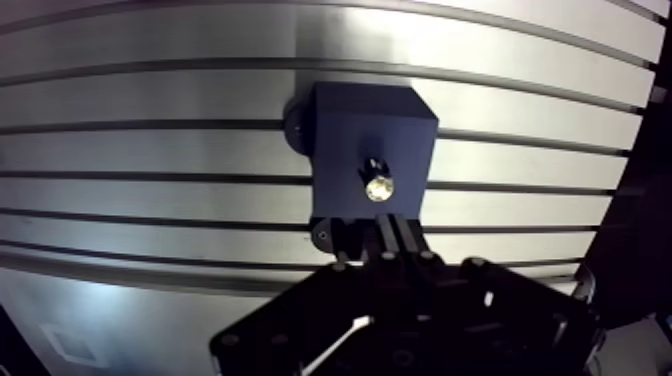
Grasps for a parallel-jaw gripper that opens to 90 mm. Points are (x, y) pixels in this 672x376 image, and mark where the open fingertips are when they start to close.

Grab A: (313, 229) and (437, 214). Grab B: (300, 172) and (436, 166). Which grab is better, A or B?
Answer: B

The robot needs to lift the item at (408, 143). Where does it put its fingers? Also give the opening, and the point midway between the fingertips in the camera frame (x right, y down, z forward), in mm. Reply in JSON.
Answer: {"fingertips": [[300, 162], [436, 166]], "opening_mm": 90, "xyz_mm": [32, -18, 246]}

